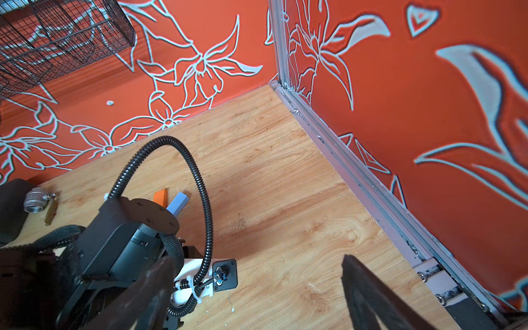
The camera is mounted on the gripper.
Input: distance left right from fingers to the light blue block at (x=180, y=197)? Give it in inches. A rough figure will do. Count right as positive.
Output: -8
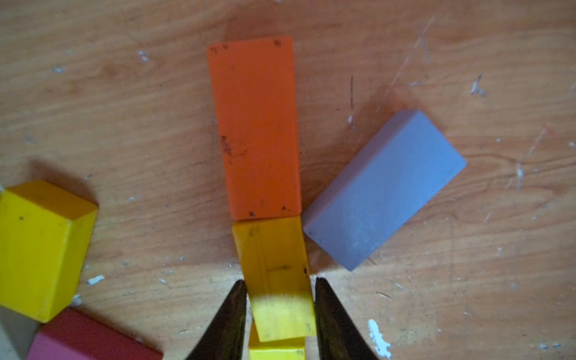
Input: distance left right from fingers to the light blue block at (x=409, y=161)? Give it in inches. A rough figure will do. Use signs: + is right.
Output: 2
